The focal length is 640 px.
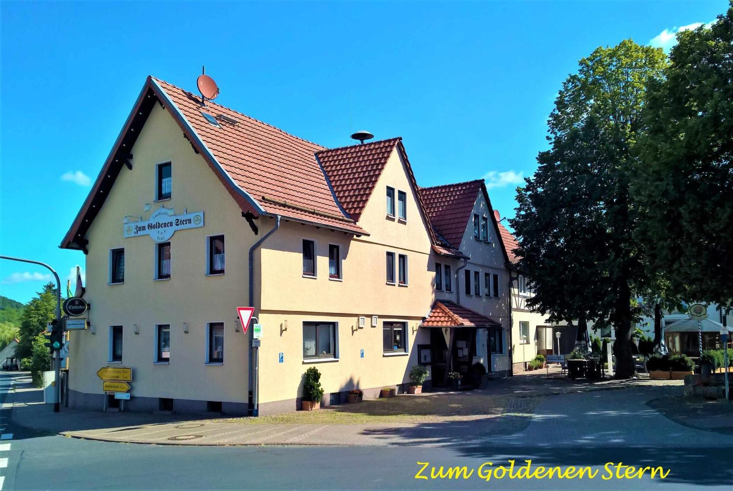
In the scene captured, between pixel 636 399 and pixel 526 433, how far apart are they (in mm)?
8610

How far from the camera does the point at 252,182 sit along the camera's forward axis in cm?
2000

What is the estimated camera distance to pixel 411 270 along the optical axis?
27062 mm

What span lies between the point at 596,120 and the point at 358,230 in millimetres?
13498

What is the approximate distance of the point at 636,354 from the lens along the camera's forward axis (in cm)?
4359

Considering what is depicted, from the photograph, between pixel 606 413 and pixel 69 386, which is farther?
pixel 69 386

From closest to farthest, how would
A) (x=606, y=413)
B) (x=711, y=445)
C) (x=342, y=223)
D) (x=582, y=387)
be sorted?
(x=711, y=445) → (x=606, y=413) → (x=342, y=223) → (x=582, y=387)

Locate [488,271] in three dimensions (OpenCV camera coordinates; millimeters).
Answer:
(6642, 1418, 35094)

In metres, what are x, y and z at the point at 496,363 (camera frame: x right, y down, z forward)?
(6.85, 6.22, 33.94)

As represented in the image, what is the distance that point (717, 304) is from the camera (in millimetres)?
20984

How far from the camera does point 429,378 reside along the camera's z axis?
27.6 meters

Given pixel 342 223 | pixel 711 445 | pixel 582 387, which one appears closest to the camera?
pixel 711 445

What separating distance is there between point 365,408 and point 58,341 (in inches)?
421

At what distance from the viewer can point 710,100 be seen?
18.1 meters

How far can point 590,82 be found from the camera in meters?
31.4

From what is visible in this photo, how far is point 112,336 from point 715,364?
82.3 feet

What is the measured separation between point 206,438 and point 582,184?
20097mm

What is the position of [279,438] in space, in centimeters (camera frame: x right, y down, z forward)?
(-204, 449, 1502)

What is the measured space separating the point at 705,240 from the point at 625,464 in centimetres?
1095

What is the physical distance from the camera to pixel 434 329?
1113 inches

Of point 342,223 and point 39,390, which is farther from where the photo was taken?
point 39,390

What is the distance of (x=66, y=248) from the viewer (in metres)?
24.2

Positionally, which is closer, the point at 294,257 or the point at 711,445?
the point at 711,445
